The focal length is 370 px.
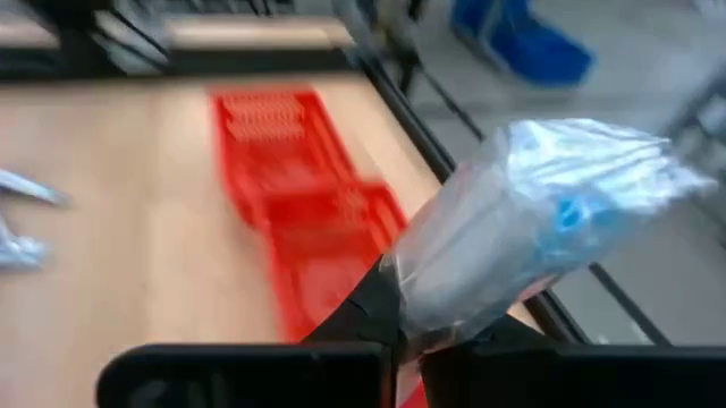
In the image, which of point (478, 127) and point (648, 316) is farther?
point (478, 127)

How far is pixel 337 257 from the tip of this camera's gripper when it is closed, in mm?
213

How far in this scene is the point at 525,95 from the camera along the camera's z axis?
2478 mm

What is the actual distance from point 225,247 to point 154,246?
0.055m

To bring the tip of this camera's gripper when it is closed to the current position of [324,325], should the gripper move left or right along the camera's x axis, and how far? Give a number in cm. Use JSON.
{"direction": "left", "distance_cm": 1.8}

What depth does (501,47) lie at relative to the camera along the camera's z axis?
2.778 metres

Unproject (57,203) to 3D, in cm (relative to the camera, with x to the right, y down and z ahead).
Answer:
(-26.3, -0.2, 30.8)

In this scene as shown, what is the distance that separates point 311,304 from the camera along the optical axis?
28.5 cm

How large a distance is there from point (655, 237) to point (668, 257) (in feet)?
0.385

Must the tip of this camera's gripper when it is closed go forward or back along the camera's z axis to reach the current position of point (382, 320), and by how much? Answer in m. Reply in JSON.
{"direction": "back", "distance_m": 0.044}

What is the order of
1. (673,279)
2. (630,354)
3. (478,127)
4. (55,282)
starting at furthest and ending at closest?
(478,127)
(673,279)
(55,282)
(630,354)

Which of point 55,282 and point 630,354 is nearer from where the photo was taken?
point 630,354

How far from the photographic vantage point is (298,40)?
0.556 metres

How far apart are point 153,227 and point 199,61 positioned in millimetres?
257

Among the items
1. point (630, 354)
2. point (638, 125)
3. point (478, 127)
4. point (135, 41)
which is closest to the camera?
point (630, 354)

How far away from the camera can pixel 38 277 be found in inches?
10.38

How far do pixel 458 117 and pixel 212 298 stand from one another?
204.6cm

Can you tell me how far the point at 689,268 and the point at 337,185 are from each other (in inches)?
78.84

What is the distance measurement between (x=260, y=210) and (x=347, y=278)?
0.091 m

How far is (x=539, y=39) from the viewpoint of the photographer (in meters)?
2.766

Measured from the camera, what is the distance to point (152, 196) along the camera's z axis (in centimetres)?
33.1

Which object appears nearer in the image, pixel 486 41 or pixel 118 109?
pixel 118 109

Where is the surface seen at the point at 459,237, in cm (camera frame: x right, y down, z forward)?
(1.8, 0.6, 7.1)

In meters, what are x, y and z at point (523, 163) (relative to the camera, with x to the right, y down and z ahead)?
(0.030, -0.008, 0.069)

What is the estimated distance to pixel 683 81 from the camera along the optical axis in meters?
3.150

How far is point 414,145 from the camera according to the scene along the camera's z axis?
450mm

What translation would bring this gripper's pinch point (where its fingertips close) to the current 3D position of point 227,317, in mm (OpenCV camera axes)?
(-112, 65, 159)
